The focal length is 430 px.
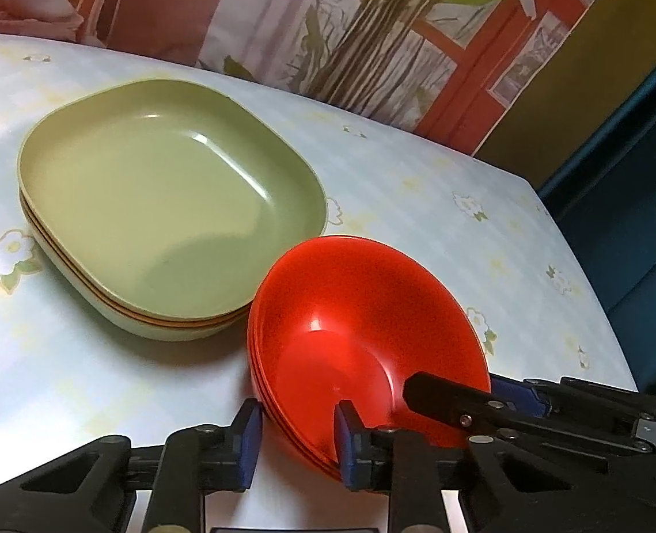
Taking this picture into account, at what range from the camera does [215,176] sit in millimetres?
257

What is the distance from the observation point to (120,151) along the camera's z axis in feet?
0.74

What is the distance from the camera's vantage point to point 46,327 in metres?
0.17

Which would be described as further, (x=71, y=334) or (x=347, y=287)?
(x=347, y=287)

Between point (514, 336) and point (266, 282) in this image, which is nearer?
point (266, 282)

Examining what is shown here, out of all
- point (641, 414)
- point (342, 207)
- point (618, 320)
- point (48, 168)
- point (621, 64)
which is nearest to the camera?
point (641, 414)

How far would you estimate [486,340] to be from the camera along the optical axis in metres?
0.31

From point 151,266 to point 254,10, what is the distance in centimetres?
35.6

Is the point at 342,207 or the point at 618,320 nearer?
the point at 342,207

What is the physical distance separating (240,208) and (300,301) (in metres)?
0.09

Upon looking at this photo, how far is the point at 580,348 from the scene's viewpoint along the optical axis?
38.5 cm

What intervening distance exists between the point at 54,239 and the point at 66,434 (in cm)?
8.1

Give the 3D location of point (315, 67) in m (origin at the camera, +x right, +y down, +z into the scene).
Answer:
(-0.012, -0.241, 0.479)

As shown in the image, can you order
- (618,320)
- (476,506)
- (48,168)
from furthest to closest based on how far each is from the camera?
(618,320) > (48,168) > (476,506)

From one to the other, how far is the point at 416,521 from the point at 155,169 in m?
0.24

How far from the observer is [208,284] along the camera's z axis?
215 mm

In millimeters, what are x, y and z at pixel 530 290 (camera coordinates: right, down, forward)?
(202, 20, 395)

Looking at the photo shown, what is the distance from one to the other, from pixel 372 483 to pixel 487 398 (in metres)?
0.09

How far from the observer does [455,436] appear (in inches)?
6.97

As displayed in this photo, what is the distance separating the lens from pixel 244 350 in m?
0.21

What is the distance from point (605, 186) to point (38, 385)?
2.387ft

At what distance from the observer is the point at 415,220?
0.36 metres

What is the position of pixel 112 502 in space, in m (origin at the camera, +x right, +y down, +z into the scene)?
(-0.043, 0.047, 0.069)
